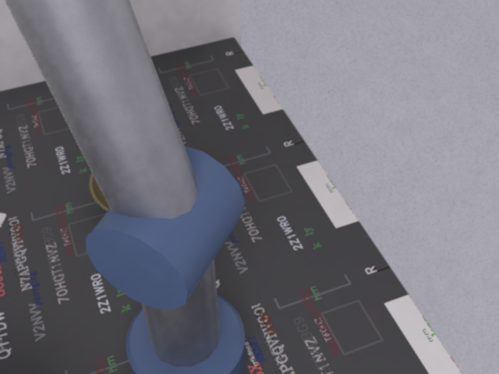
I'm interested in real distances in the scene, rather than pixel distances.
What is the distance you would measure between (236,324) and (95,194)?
229 millimetres

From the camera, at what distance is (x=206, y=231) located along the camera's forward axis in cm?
44.9

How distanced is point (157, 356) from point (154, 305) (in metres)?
0.12

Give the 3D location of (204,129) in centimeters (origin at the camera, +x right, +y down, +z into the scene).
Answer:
(-5.8, -7.4, 83.7)

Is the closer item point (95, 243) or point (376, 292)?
point (95, 243)

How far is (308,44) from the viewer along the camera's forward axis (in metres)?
2.62

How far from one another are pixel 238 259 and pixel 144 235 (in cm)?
28.0

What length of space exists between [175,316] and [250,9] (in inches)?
96.48

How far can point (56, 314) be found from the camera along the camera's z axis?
0.65 metres

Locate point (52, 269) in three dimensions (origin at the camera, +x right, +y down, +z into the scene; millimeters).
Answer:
(-208, 88, 685)

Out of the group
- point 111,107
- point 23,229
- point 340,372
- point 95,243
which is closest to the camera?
point 111,107

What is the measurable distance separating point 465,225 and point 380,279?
4.522 ft

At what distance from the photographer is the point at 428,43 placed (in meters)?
2.61

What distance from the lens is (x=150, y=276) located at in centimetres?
44.6

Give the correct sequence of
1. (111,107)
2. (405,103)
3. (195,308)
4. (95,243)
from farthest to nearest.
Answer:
(405,103) → (195,308) → (95,243) → (111,107)

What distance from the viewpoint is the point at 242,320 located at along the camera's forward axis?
0.64 metres

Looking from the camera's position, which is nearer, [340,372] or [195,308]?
[195,308]

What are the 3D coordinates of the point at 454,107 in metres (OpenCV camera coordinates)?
(0.738, -0.284, 2.331)

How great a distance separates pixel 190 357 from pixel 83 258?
20.1 centimetres

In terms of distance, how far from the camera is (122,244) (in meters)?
0.43

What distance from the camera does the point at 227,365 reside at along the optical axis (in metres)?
0.57

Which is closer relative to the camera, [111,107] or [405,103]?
[111,107]

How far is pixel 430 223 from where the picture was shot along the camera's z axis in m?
1.96
